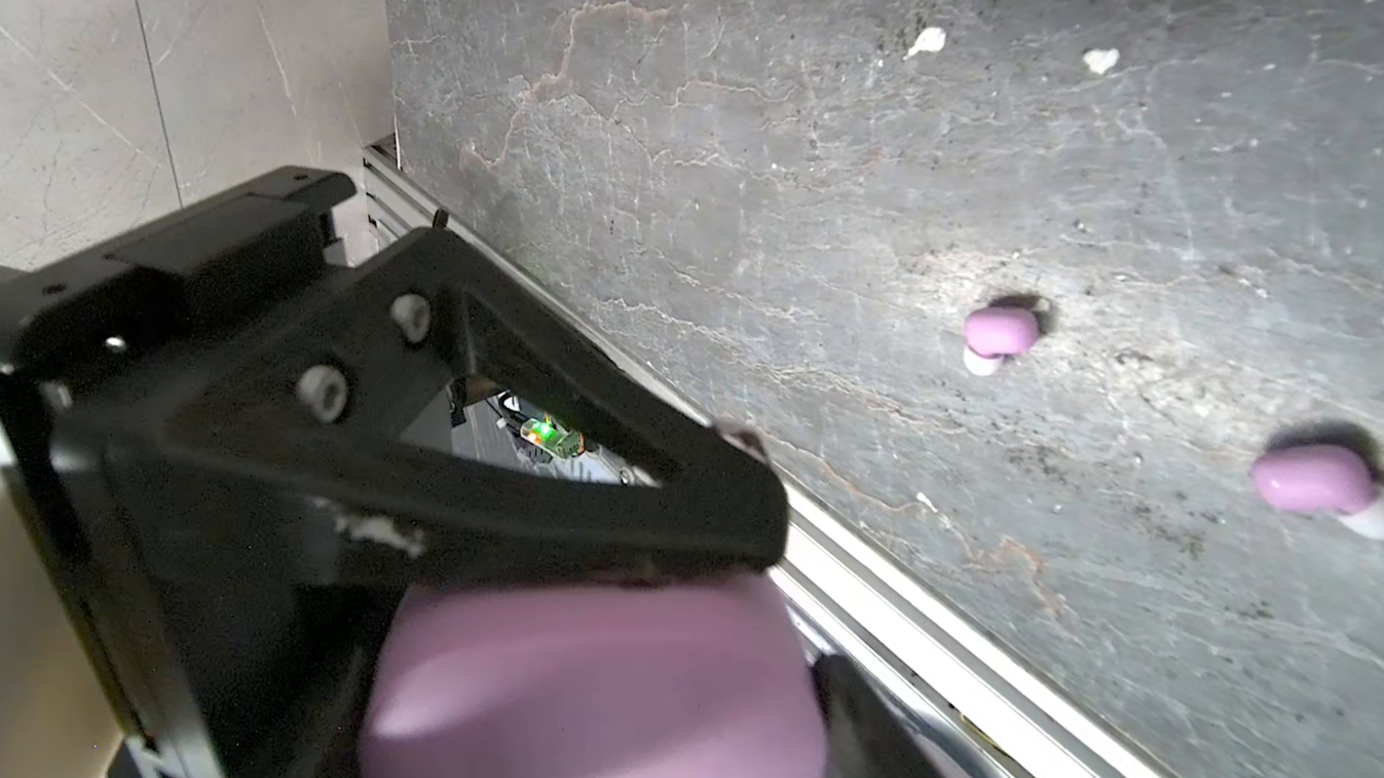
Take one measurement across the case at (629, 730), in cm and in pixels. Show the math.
Actual size ~ 5.5 cm
Edges: (363, 742), (821, 722)
Size in pixels = sqrt((821 - 363)**2 + (742 - 722)**2) = 458 px
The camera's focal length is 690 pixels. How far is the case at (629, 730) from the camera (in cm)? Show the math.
Distance = focal length * actual size / size in pixels = 690 * 5.5 / 458 = 8.3 cm
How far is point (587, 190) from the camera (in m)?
0.42
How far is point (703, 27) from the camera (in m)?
0.32
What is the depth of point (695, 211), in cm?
34.7
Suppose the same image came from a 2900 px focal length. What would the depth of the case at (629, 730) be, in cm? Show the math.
Distance = focal length * actual size / size in pixels = 2900 * 5.5 / 458 = 34.8 cm
